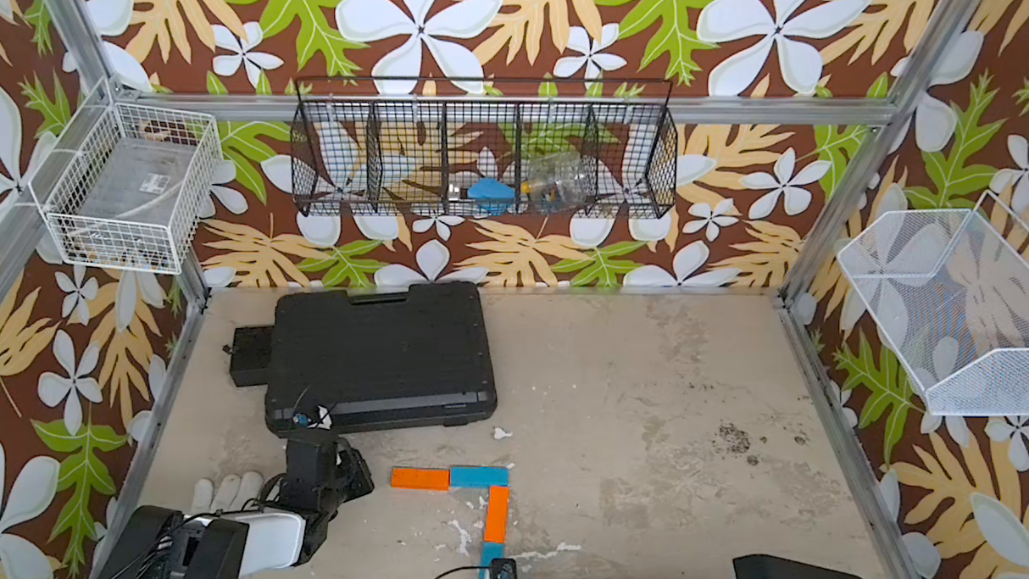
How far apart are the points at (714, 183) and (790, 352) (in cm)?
35.4
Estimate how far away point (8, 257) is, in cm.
70.1
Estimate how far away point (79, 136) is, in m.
0.858
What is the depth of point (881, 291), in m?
1.016
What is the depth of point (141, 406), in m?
1.086
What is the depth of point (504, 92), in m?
0.951
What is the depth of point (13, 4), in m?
0.762
